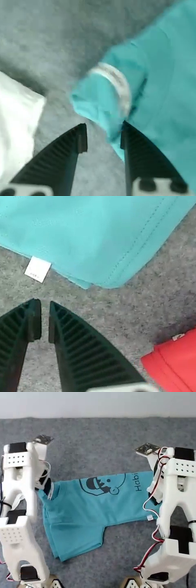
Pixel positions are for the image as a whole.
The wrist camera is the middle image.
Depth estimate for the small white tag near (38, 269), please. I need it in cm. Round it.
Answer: 20
